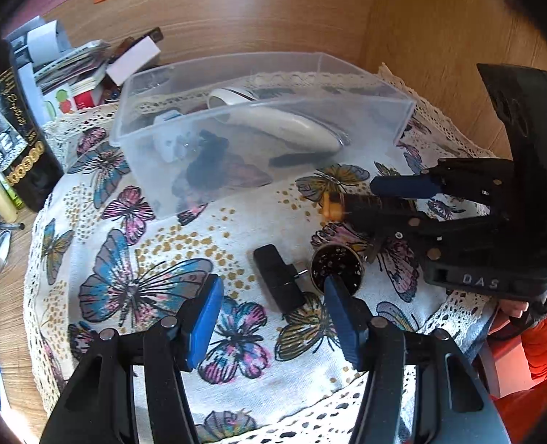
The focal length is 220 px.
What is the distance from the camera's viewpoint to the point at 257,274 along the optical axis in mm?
130

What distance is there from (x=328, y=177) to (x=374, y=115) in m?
0.070

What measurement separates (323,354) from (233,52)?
0.419 metres

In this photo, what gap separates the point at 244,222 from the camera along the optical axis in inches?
5.87

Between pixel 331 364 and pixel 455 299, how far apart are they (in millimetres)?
113

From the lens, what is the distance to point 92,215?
0.139m

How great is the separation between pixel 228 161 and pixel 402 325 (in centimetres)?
15.3

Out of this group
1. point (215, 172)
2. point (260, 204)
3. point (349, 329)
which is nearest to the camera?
point (349, 329)

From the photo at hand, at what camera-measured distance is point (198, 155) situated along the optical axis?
119 millimetres

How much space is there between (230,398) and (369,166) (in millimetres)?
219

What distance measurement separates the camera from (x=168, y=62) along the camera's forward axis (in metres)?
0.257

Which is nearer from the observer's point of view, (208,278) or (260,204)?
(208,278)

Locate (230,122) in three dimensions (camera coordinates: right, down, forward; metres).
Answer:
(-0.024, -0.054, 0.111)

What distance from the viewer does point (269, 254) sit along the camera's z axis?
0.135 metres

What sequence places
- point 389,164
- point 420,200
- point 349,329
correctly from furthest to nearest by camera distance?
point 389,164
point 420,200
point 349,329

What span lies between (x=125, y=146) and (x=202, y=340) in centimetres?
9.7

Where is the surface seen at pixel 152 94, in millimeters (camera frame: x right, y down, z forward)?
(-145, -154, 206)

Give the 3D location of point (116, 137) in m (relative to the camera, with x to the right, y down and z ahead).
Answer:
(-0.079, -0.042, 0.085)

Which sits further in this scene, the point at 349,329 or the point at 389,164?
the point at 389,164

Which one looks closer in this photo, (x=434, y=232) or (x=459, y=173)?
(x=434, y=232)

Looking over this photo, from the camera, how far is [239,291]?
0.402 feet

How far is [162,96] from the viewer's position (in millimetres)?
218

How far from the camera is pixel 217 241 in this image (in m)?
0.139
